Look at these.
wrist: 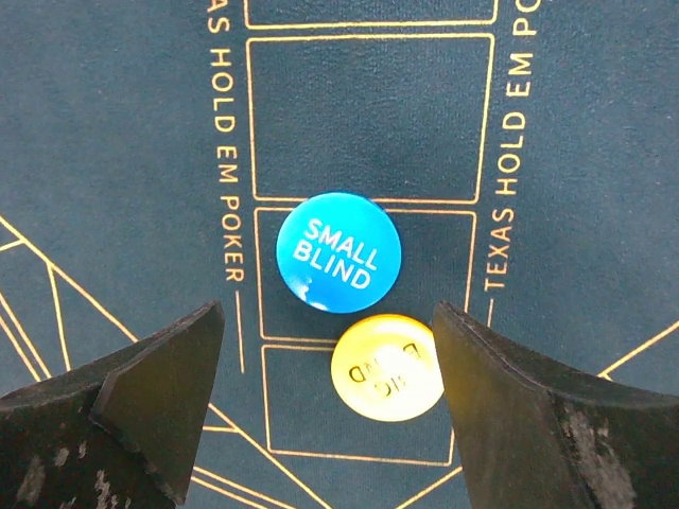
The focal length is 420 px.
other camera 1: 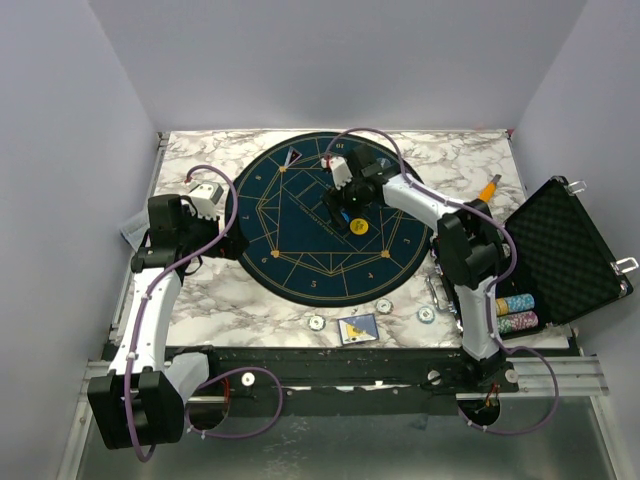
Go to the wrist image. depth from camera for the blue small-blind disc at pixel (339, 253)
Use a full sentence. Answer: The distance between the camera and the blue small-blind disc at pixel (339, 253) comes out to 167 mm.
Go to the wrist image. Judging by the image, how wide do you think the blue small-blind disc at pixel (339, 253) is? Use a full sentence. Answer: The span of the blue small-blind disc at pixel (339, 253) from edge to edge is 50 mm.
